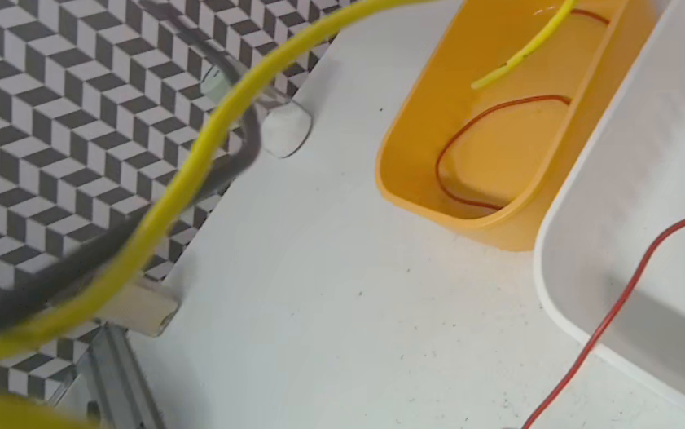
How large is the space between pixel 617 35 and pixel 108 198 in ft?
2.06

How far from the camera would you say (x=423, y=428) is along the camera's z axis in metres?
0.39

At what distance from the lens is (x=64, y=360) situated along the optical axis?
0.78 meters

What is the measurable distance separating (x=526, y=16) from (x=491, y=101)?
0.10m

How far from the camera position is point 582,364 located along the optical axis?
32.5 cm

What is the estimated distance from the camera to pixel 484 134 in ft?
1.57

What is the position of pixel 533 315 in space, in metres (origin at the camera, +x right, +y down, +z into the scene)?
(0.134, 0.066, 0.369)

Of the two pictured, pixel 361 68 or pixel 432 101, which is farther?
pixel 361 68

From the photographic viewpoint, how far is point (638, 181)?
33.1cm

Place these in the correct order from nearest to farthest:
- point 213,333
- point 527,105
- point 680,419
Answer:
point 680,419, point 527,105, point 213,333

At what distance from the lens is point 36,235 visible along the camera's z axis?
734mm

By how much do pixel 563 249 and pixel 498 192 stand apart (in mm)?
132

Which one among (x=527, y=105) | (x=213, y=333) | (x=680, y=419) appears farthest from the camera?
(x=213, y=333)

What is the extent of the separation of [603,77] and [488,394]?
219mm

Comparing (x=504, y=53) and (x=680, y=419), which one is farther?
(x=504, y=53)

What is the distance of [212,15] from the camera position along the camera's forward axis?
73.9cm

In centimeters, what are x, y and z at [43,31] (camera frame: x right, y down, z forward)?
(-31.7, -19.2, 67.3)

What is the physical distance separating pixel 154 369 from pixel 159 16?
387 mm

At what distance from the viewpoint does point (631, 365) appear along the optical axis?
26.2 cm

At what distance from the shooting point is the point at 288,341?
1.765 feet

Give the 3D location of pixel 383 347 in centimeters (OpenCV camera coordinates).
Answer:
(3.8, 9.9, 45.3)

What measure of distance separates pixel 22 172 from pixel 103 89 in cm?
12.0
